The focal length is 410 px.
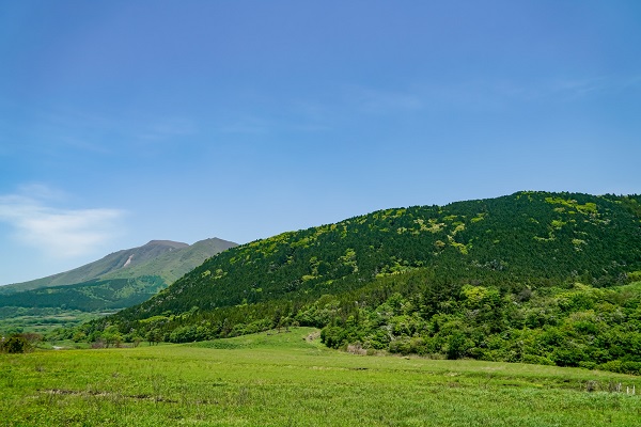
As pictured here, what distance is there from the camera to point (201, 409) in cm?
3869

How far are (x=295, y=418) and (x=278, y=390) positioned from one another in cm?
1486

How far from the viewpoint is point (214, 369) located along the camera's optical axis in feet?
227

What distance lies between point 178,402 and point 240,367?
33.3 meters

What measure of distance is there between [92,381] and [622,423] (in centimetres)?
5750

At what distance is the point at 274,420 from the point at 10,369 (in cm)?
4458

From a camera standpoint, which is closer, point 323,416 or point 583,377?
point 323,416

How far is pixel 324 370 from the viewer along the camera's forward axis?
74312 millimetres

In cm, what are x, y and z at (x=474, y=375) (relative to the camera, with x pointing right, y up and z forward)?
(2682, -2812, 7131)

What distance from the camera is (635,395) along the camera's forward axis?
49844 millimetres

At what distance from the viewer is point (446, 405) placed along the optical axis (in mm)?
44406

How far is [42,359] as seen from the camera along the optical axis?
2904 inches

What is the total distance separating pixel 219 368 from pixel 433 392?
36870 mm

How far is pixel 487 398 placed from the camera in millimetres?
48719

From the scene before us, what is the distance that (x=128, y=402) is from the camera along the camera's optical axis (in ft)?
131

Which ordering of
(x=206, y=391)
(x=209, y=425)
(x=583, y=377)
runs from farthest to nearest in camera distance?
1. (x=583, y=377)
2. (x=206, y=391)
3. (x=209, y=425)

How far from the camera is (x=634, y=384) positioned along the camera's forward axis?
6172cm

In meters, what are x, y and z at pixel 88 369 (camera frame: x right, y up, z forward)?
(-35.40, -23.84, 62.53)

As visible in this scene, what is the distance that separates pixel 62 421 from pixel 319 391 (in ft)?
91.5

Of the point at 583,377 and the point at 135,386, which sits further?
the point at 583,377

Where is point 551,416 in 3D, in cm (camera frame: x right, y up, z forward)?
(2215, -1949, 3931)

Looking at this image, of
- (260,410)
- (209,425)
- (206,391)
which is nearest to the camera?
(209,425)
